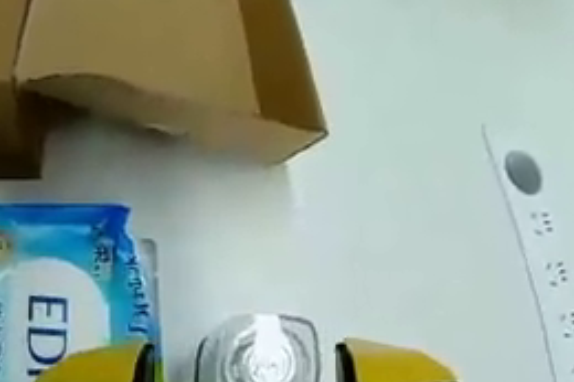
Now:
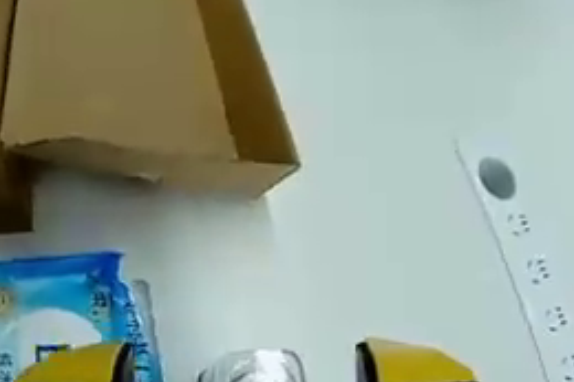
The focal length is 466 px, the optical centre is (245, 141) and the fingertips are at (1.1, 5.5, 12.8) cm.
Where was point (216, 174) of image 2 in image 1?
[238, 134]
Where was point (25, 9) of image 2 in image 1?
out of view
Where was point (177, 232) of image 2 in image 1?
[191, 191]
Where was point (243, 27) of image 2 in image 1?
out of view
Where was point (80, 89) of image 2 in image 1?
[102, 37]
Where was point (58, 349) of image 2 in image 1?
[52, 304]
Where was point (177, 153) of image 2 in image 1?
[196, 101]
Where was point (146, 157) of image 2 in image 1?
[162, 103]
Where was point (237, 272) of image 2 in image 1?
[250, 238]
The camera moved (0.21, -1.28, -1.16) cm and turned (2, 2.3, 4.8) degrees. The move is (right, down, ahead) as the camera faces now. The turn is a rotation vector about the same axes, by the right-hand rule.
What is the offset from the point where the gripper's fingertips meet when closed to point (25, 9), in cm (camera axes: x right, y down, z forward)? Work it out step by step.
In image 1: out of view, so can't triangulate
Depth by eye ≈ 23.7 cm
Right of the camera ≈ -12.5 cm
Down from the camera ≈ -7.5 cm
From the fingertips = (right, down, depth) − fingertips = (-12.5, -7.5, 23.7) − (1.1, 5.5, 12.8) = (-13.6, -13.0, 10.9) cm
Between the fingers? no
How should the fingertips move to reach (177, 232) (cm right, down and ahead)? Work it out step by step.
In image 1: (191, 191)
Lens distortion: too large to triangulate
Depth by eye ≈ 27.4 cm
Right of the camera = (x − centre x) × depth ÷ focal length = (177 − 245) × 27.4 ÷ 466 = -4.0 cm
Down from the camera = (y − centre y) × depth ÷ focal length = (232 − 141) × 27.4 ÷ 466 = 5.4 cm
From the fingertips = (right, down, depth) − fingertips = (-4.0, 5.4, 27.4) − (1.1, 5.5, 12.8) = (-5.1, -0.1, 14.6) cm
Between the fingers? no
